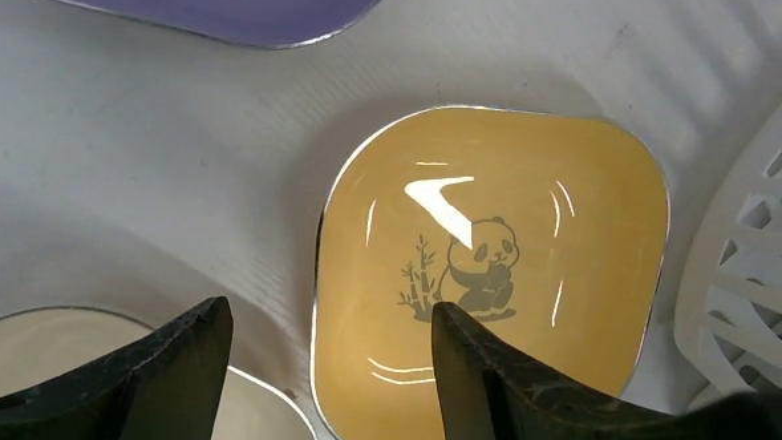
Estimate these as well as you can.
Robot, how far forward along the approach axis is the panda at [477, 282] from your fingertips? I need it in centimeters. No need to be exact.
Estimated 6 cm.
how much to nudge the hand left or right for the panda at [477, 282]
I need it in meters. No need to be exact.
Roughly 0.06 m right for the panda at [477, 282].
